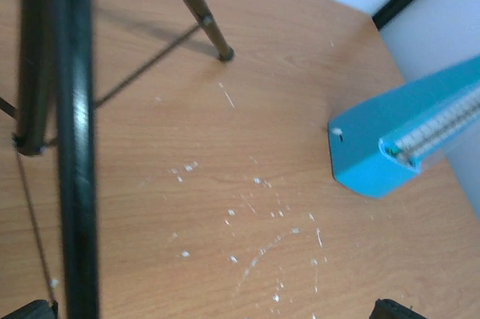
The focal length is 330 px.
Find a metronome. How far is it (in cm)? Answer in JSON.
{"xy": [394, 135], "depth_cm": 37.6}
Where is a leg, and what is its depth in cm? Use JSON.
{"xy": [205, 13], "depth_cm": 24.6}
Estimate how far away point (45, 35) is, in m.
0.147
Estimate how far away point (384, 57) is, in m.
0.666
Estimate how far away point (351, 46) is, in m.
0.608
